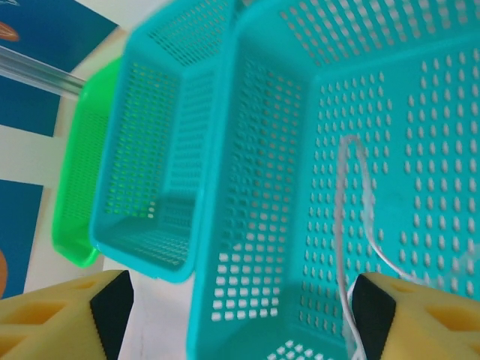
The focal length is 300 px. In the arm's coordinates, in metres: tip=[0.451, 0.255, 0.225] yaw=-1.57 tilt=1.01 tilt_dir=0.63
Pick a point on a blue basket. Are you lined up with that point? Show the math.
Blue basket: at (320, 71)
Going straight down, the gripper lands at: (414, 274)
Gap right in the image ≈ -0.059 m
Gap up in the image ≈ 0.212 m
Image right, in the arm's axes = (cos(yaw), sin(yaw)) = (cos(-1.57), sin(-1.57)) = (0.001, -1.000)
Image up, in the arm's axes = (-sin(yaw), cos(yaw)) = (1.000, 0.001)
Move = gap right · image right + gap up · image up = -0.059 · (0.001, -1.000) + 0.212 · (1.000, 0.001) = (0.212, 0.059) m
New position = tip + move = (0.451, 0.255) + (0.212, 0.059) = (0.663, 0.314) m
Length of the move = √(0.212² + 0.059²) = 0.220 m
Lined up (within 0.02 m)? 0.220 ≥ 0.02, so no
